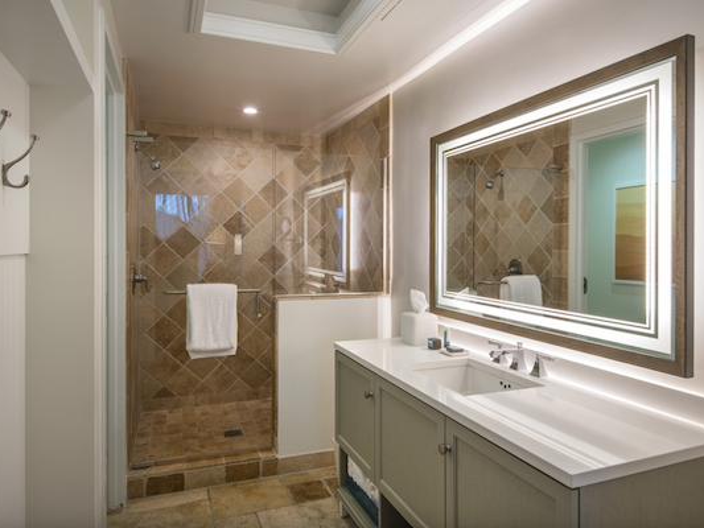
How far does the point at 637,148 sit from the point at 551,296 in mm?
597

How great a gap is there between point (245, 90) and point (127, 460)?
2.25 metres

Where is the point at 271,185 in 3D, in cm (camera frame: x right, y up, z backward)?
(-49, 47, -300)

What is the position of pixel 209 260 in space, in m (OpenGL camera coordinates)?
(-0.84, 0.02, -2.94)

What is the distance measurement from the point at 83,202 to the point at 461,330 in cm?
166

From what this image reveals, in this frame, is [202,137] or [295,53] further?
[202,137]

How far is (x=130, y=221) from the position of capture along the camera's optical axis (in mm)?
2629

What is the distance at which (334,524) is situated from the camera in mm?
2360

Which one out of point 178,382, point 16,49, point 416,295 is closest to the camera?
point 16,49

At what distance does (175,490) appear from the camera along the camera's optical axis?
8.74ft

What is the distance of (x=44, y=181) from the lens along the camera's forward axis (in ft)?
4.71

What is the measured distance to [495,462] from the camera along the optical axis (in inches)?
51.7

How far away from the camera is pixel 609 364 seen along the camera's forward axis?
1592mm

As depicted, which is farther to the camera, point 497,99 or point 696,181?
point 497,99

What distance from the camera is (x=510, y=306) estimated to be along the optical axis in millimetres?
2063

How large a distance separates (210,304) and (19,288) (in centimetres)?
155

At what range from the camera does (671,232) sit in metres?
1.38

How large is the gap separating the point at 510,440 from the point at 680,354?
1.77 feet

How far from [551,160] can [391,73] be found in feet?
4.22

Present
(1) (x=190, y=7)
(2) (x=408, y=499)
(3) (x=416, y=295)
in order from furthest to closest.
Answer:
(3) (x=416, y=295)
(1) (x=190, y=7)
(2) (x=408, y=499)

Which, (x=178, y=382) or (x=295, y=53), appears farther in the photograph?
(x=178, y=382)

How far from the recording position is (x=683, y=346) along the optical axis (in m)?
1.34

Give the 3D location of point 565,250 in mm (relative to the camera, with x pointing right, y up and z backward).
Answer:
(758, 49, -1778)
